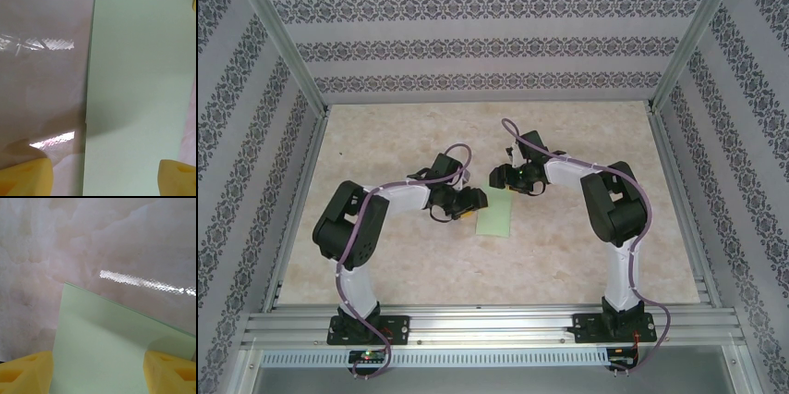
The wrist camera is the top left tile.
how much further does the gripper need to advance to be level with the paper at (x=143, y=81)
(Unit: cm)
4 centimeters
what in-plane offset gets the end effector aligned with the paper at (x=143, y=81) in the wrist cam view
(Unit: cm)
Right: 2 centimeters, up: 3 centimeters
